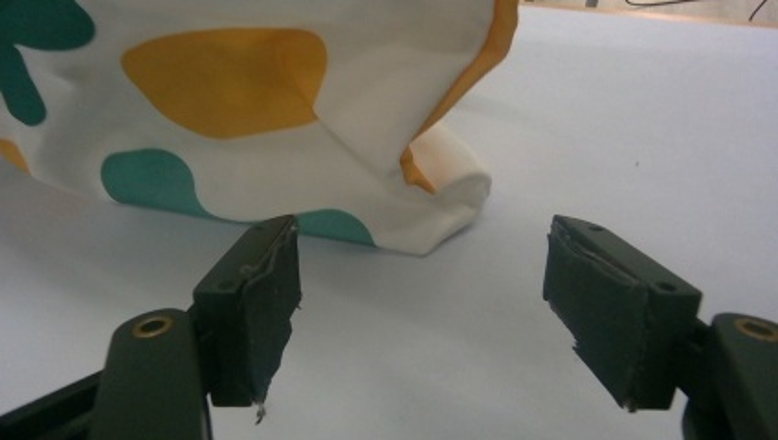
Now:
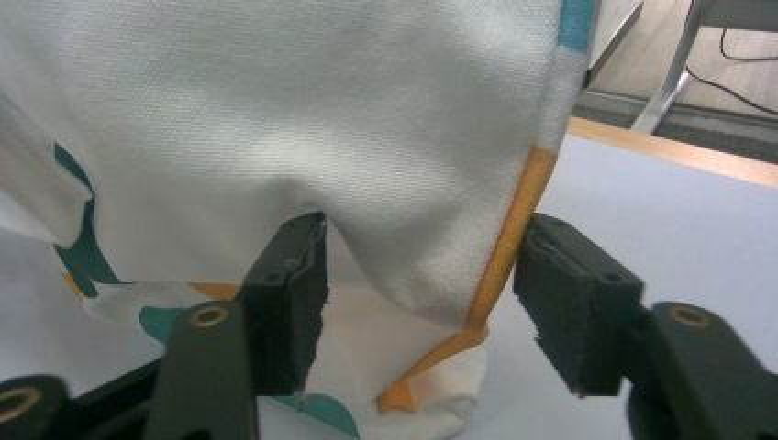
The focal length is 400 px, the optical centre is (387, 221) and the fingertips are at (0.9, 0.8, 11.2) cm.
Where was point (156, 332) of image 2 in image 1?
[128, 193]
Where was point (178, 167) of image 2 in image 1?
out of view
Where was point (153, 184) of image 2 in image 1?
out of view
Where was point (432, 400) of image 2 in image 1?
[446, 181]
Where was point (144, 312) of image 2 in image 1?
[107, 165]
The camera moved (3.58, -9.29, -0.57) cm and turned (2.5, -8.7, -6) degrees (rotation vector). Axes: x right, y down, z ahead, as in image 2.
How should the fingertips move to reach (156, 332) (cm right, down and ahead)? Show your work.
Match in image 1: (128, 193)
Lens distortion: small
Without the rotation = (128, 193) rotated by (-2.5, 8.7, 6) degrees = (211, 190)
Shift in y = 190 − 332 = -142 px
Pixels from centre = 190 − 221 = -31 px
Depth = (focal length × move down − pixels from centre × move ahead) / shift = (400 × (-9.29) − (-31) × (-0.57)) / (-142) = (-3716 − 17.67) / (-142) = -3733.67 / (-142) = 26.3 cm
Right of the camera ≈ -15.3 cm
Down from the camera ≈ 7.4 cm
From the fingertips = (right, down, depth) − fingertips = (-15.3, 7.4, 26.3) − (0.9, 0.8, 11.2) = (-16.2, 6.6, 15.1) cm
Between the fingers? no
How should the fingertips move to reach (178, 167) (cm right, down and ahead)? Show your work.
Match in image 1: out of view, so can't triangulate
Depth by eye ≈ 10.2 cm
Right of the camera = (x − centre x) × depth / focal length = (178 − 387) × 10.2 / 400 = -5.3 cm
Down from the camera = (y − centre y) × depth / focal length = (167 − 221) × 10.2 / 400 = -1.4 cm
From the fingertips = (right, down, depth) − fingertips = (-5.3, -1.4, 10.2) − (0.9, 0.8, 11.2) = (-6.2, -2.2, -1.0) cm
Between the fingers? no
